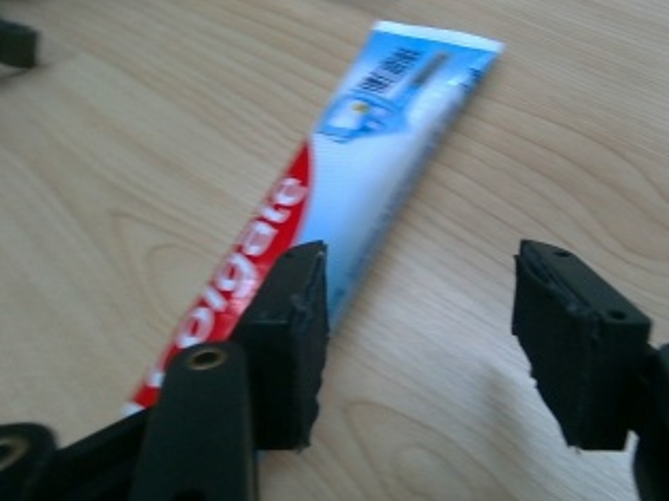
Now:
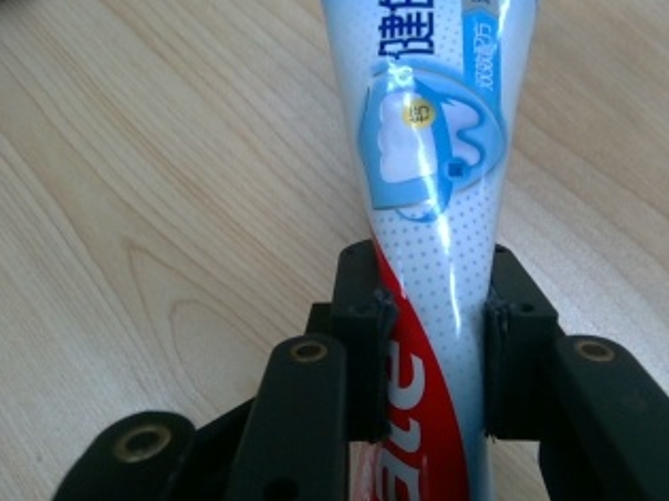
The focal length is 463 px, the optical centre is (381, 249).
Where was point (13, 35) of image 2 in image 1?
[32, 90]
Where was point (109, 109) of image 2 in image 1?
[104, 125]
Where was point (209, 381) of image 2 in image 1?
[181, 304]
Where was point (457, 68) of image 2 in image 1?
moved
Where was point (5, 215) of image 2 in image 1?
[9, 209]
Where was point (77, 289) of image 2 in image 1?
[66, 253]
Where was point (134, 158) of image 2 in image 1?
[123, 153]
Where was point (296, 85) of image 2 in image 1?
[255, 87]
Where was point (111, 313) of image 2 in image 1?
[95, 265]
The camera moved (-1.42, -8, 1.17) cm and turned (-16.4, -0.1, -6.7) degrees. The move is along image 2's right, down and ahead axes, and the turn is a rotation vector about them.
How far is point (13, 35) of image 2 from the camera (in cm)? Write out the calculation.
In image 1: (32, 90)
Lens distortion: small
Corrected for the turn = (32, 90) rotated by (16.4, 0.1, 6.7) degrees = (5, -129)
Disparity in y = -129 - 35 = -164 px
Pixels from centre = -129 - 249 = -378 px
Depth = (focal length * move down - pixels from centre * move ahead) / disparity = (463 * (-8) - (-378) * 1.17) / (-164) = (-3704 - (-442.26)) / (-164) = -3261.74 / (-164) = 19.9 cm
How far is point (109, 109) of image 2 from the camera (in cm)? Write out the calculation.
In image 1: (104, 125)
Lens distortion: small
Corrected for the turn = (104, 125) rotated by (16.4, 0.1, 6.7) degrees = (93, -72)
Disparity in y = -72 - 109 = -181 px
Pixels from centre = -72 - 249 = -321 px
Depth = (focal length * move down - pixels from centre * move ahead) / disparity = (463 * (-8) - (-321) * 1.17) / (-181) = (-3704 - (-375.57)) / (-181) = -3328.43 / (-181) = 18.4 cm
